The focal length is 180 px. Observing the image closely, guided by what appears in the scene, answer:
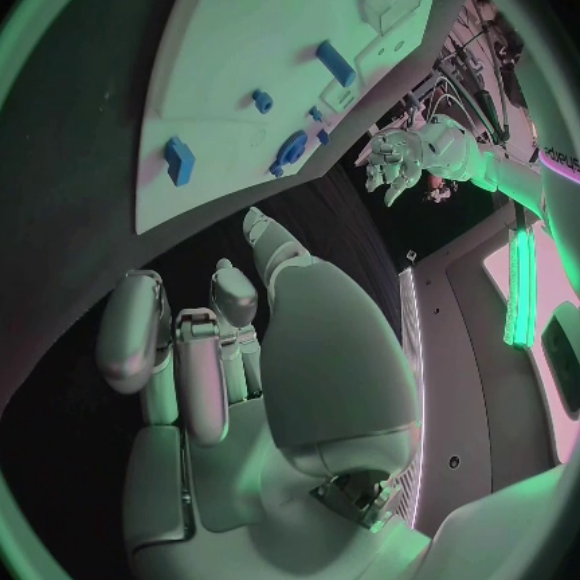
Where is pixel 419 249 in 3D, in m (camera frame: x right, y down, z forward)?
(2.213, -0.555, 2.623)

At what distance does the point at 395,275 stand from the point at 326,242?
73.84 inches

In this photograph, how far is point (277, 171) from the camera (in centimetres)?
28.5

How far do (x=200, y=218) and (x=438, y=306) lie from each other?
2.552 metres

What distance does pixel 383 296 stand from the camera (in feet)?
5.958

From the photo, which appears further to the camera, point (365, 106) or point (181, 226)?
point (365, 106)

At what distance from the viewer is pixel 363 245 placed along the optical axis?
186.2 cm

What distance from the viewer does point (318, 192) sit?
147.4 centimetres

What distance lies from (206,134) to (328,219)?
140.7 centimetres

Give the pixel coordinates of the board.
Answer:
(255, 35)

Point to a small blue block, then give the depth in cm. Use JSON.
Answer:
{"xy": [179, 160], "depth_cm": 9.7}

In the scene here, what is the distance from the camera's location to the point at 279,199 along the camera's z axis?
1.003 metres

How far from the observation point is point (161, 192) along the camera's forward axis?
13.4 centimetres

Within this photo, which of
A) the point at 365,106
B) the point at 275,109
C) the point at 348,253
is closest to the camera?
the point at 275,109

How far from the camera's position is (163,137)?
0.300 ft

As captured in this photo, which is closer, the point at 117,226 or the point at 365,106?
the point at 117,226

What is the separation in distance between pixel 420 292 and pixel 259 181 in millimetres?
2737

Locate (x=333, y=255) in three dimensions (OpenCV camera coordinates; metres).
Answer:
(0.314, -0.197, 1.273)

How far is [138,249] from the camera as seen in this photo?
6.55 inches
